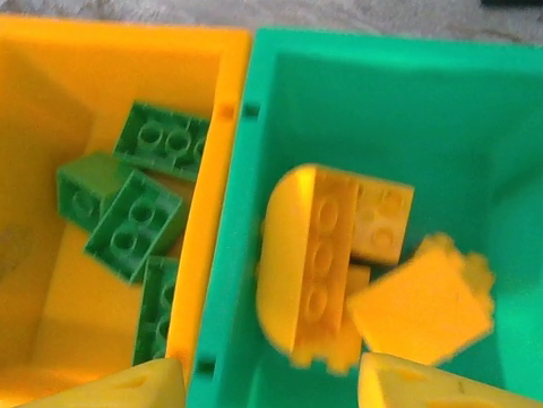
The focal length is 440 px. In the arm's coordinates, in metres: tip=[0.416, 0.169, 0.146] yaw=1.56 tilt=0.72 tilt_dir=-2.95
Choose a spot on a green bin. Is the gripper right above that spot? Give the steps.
Green bin: at (537, 164)
Going straight down, the gripper lands at: (308, 355)
Gap right in the image ≈ 0.089 m
Gap up in the image ≈ 0.067 m
Image right, in the arm's axes = (cos(yaw), sin(yaw)) = (cos(1.56), sin(1.56)) = (0.011, 1.000)
Image up, in the arm's axes = (-sin(yaw), cos(yaw)) = (-1.000, 0.011)
Move = gap right × image right + gap up × image up = 0.089 × (0.011, 1.000) + 0.067 × (-1.000, 0.011) = (-0.066, 0.090) m
Target = tip + move = (0.416, 0.169) + (-0.066, 0.090) = (0.350, 0.259) m
Length of the move = √((-0.066)² + 0.090²) = 0.112 m
Lined up (within 0.02 m)? 0.112 ≥ 0.02, so no
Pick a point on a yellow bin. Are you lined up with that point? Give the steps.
Yellow bin: at (7, 164)
Going straight down, the gripper lands at: (308, 355)
Gap right in the image ≈ -0.132 m
Gap up in the image ≈ 0.084 m
Image right, in the arm's axes = (cos(yaw), sin(yaw)) = (cos(1.56), sin(1.56)) = (0.011, 1.000)
Image up, in the arm's axes = (-sin(yaw), cos(yaw)) = (-1.000, 0.011)
Move = gap right × image right + gap up × image up = -0.132 × (0.011, 1.000) + 0.084 × (-1.000, 0.011) = (-0.085, -0.131) m
Target = tip + move = (0.416, 0.169) + (-0.085, -0.131) = (0.331, 0.038) m
Length of the move = √((-0.085)² + (-0.131)²) = 0.156 m
Lined up (within 0.02 m)? 0.156 ≥ 0.02, so no
